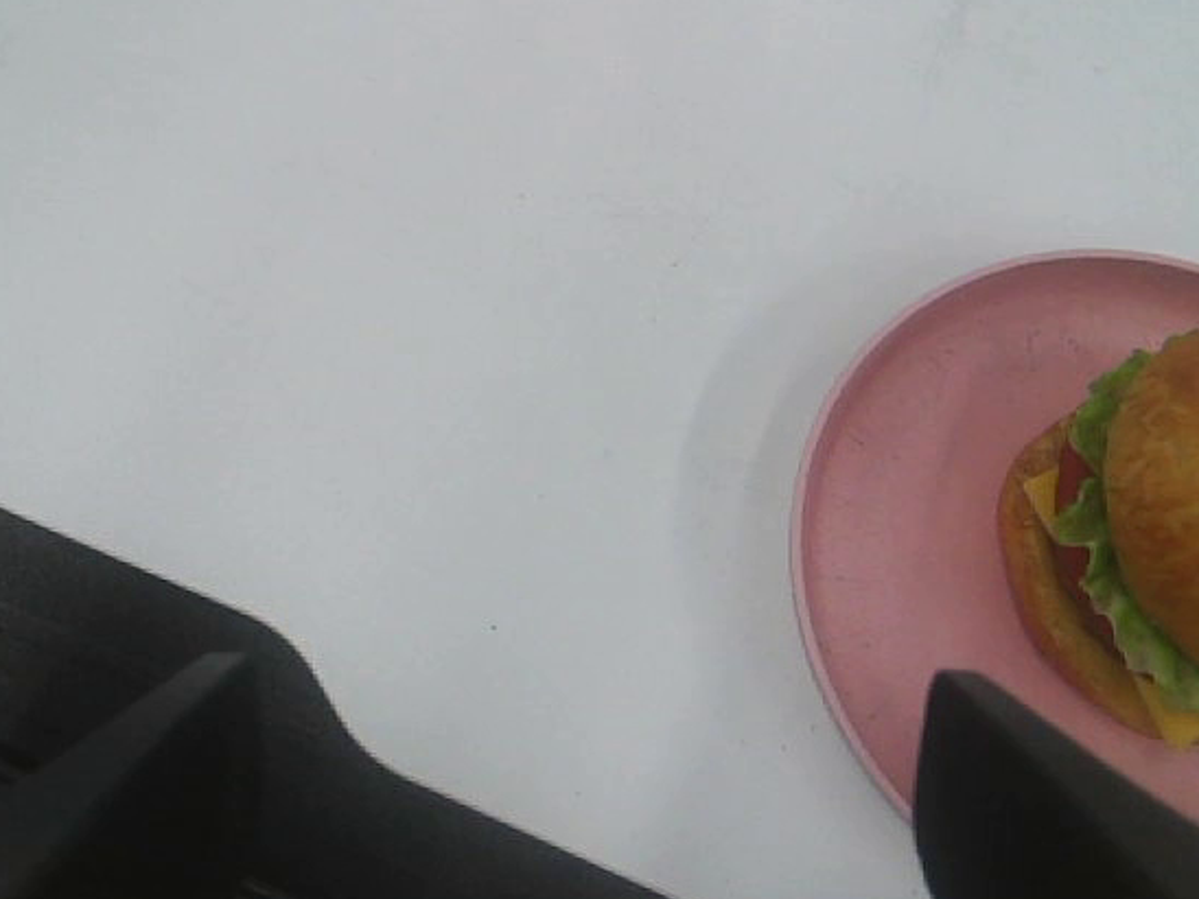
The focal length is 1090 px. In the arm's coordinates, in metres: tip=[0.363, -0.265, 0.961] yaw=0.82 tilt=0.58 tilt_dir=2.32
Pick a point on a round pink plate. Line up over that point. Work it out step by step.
Round pink plate: at (922, 497)
Spot straight below the gripper: (553, 706)
Error right in the picture ≈ 0.113 m
Error up in the picture ≈ 0.063 m
Picture right, in the arm's axes = (cos(yaw), sin(yaw)) = (cos(0.82), sin(0.82)) = (0.682, 0.731)
Picture up, in the arm's axes = (-sin(yaw), cos(yaw)) = (-0.731, 0.682)
Move = error right × picture right + error up × picture up = 0.113 × (0.682, 0.731) + 0.063 × (-0.731, 0.682) = (0.031, 0.126) m
New position = tip + move = (0.363, -0.265) + (0.031, 0.126) = (0.394, -0.139) m
Distance to move = √(0.031² + 0.126²) = 0.130 m
Lined up already (within 0.02 m)? 0.130 ≥ 0.02, so no
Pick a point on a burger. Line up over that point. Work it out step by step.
Burger: at (1184, 528)
Spot straight below the gripper: (553, 706)
Error right in the picture ≈ 0.147 m
Error up in the picture ≈ 0.044 m
Picture right, in the arm's axes = (cos(yaw), sin(yaw)) = (cos(0.82), sin(0.82)) = (0.682, 0.731)
Picture up, in the arm's axes = (-sin(yaw), cos(yaw)) = (-0.731, 0.682)
Move = error right × picture right + error up × picture up = 0.147 × (0.682, 0.731) + 0.044 × (-0.731, 0.682) = (0.068, 0.137) m
New position = tip + move = (0.363, -0.265) + (0.068, 0.137) = (0.431, -0.128) m
Distance to move = √(0.068² + 0.137²) = 0.153 m
Lined up already (within 0.02 m)? 0.153 ≥ 0.02, so no
